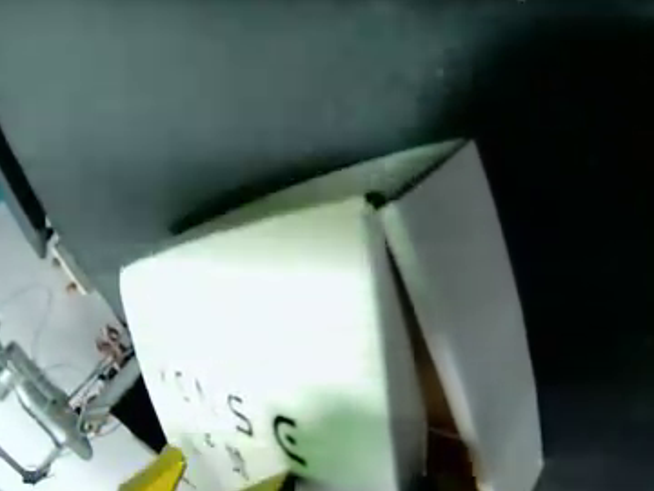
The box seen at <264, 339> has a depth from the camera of 98mm.
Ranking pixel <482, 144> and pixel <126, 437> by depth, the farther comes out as pixel <126, 437>.
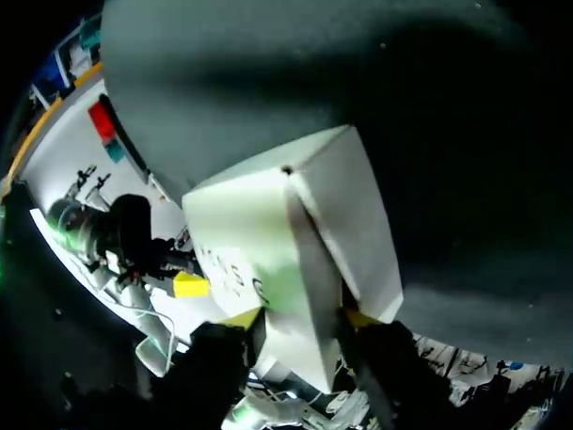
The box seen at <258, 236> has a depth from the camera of 86mm.
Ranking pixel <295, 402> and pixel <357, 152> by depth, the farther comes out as pixel <295, 402>.
